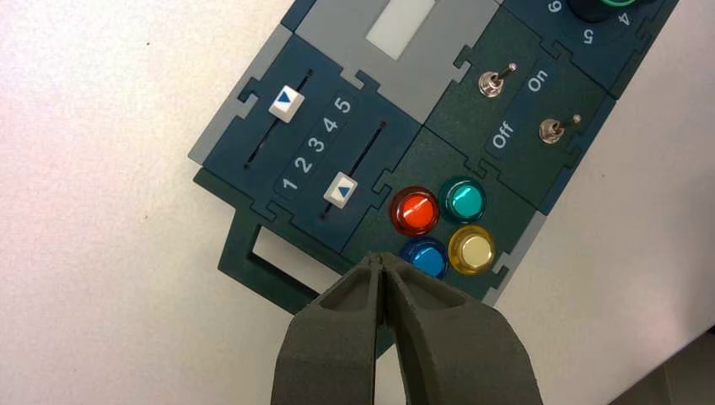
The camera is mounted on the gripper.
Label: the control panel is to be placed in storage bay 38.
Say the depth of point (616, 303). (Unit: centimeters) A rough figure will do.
32
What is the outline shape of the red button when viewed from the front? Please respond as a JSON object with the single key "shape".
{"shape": "circle"}
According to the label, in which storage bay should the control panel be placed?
The control panel should be placed in storage bay 38.
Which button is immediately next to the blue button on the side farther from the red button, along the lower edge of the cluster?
The yellow button is next to the blue button.
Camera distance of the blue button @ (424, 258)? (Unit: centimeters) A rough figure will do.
23
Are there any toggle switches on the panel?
Yes, there are.
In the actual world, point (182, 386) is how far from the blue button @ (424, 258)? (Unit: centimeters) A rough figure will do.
19
